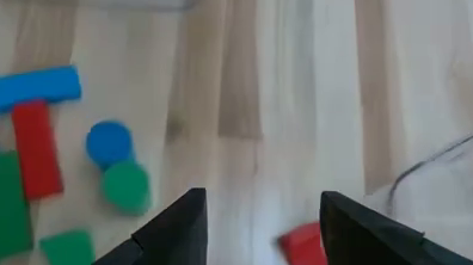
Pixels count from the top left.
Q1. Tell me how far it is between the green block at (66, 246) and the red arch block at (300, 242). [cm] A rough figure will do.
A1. The distance is about 16 centimetres.

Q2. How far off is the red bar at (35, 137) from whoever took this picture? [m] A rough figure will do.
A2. 0.29 metres or so.

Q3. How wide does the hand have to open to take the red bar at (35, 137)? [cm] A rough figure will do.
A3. Probably around 3 centimetres.

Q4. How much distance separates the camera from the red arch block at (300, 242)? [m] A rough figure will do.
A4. Its depth is about 0.28 metres.

